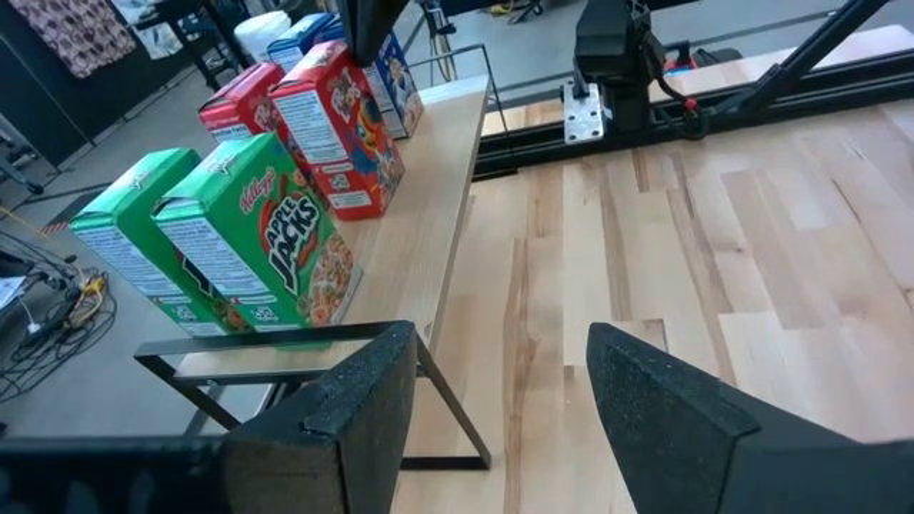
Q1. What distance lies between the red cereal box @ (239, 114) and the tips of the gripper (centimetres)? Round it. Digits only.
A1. 32

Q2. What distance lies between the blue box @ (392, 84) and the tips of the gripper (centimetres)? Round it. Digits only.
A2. 41

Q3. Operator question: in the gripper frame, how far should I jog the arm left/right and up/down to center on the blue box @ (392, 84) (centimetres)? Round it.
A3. left by 8 and up by 6

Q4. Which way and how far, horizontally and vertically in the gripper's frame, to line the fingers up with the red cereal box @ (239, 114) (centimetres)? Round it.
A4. left by 18 and up by 4

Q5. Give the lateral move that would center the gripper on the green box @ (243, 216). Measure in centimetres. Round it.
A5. left by 13

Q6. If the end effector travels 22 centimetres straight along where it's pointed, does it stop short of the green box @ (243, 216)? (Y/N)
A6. N

